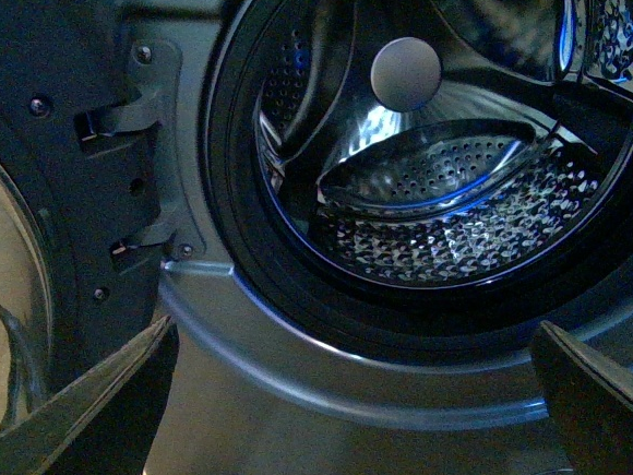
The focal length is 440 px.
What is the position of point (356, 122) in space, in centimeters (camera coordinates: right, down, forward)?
(6.5, -18.7, 72.1)

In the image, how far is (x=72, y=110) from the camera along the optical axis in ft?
0.739

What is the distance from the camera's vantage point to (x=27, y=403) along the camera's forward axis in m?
0.180

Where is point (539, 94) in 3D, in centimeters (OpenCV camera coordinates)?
(34.6, -22.2, 68.4)

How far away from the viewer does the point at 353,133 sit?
730mm

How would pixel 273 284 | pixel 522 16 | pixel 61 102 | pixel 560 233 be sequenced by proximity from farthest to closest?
1. pixel 522 16
2. pixel 560 233
3. pixel 273 284
4. pixel 61 102

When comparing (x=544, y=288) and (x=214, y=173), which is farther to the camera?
(x=544, y=288)

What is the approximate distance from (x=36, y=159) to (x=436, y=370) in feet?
1.138

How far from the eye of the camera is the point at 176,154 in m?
0.303

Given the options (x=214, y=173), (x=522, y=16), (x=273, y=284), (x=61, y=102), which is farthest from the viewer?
(x=522, y=16)

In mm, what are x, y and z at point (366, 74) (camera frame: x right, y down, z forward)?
(76, -249, 677)

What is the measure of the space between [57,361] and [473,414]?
360mm

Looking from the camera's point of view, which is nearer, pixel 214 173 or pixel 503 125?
pixel 214 173

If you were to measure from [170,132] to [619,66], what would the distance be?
0.584 metres

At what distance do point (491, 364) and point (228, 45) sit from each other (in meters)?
0.340

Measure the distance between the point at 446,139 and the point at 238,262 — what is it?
0.515 meters

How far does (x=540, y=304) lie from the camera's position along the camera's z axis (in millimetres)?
388

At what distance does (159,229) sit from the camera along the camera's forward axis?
31.0 cm

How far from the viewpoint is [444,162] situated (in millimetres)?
757

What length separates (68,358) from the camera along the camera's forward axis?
0.854ft

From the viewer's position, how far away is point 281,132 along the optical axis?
2.403ft

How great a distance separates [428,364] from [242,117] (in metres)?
0.270
